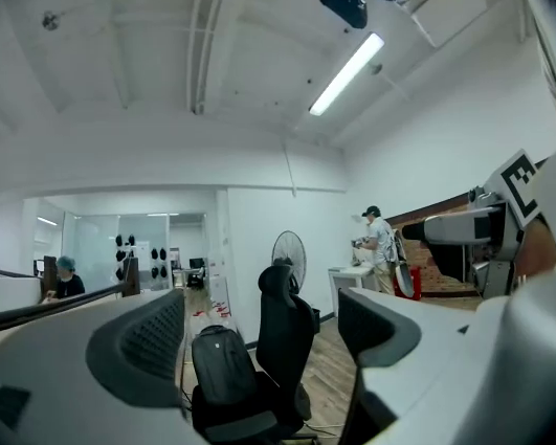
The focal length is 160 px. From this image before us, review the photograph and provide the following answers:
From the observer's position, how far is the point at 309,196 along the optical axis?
8.670 feet

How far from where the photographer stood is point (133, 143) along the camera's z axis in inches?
58.67

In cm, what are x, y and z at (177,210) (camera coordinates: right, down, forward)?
(-242.5, -26.1, 337.7)

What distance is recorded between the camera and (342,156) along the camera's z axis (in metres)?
3.275

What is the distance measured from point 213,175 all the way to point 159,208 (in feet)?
7.702

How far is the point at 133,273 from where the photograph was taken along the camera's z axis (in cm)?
136.8

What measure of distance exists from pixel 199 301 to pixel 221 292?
2085mm

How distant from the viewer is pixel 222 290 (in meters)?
2.715

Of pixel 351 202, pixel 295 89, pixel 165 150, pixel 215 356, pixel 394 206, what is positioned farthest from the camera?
pixel 351 202

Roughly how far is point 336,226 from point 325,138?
1.820 metres

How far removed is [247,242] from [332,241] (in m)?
1.477

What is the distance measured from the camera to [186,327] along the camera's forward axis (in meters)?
2.325

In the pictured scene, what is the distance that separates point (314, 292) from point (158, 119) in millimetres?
3513

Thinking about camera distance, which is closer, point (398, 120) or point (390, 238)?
point (390, 238)

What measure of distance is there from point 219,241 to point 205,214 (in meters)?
0.778

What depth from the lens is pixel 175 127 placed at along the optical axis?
5.881 ft

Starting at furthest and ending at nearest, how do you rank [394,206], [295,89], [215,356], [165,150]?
[394,206], [295,89], [165,150], [215,356]

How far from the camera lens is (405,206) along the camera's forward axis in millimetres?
2256

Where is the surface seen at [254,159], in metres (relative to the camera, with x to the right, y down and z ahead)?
(-0.344, -0.961, 2.279)

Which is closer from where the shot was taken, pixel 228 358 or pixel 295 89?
pixel 228 358

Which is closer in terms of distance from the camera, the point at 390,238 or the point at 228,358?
the point at 228,358

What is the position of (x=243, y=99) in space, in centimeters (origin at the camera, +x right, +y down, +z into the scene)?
(-51.1, -191.5, 202.9)

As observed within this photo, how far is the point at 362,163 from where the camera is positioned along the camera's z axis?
113.27 inches
